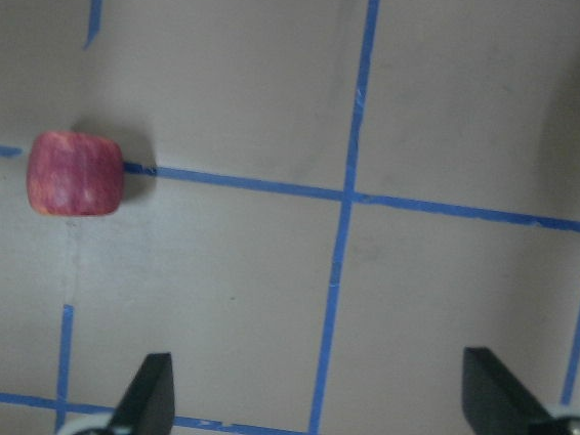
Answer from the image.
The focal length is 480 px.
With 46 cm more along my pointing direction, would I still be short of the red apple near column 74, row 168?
no
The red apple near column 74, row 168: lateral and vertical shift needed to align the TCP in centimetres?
left 17 / up 5
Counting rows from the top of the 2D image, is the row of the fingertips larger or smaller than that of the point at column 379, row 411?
smaller
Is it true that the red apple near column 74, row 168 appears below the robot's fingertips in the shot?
no
